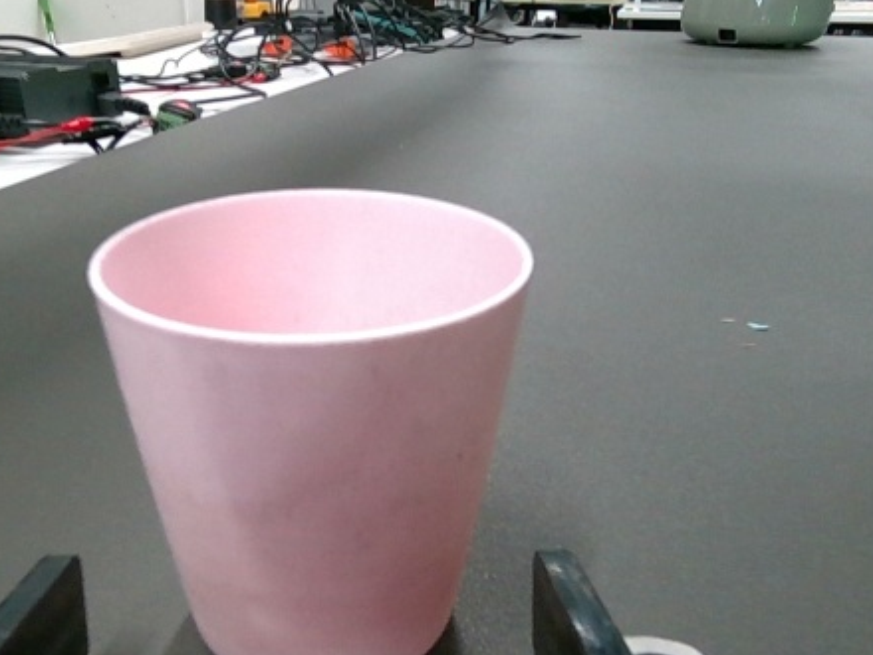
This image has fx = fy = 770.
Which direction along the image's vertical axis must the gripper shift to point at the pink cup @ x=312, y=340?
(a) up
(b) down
a
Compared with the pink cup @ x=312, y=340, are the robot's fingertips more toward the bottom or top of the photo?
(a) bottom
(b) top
a
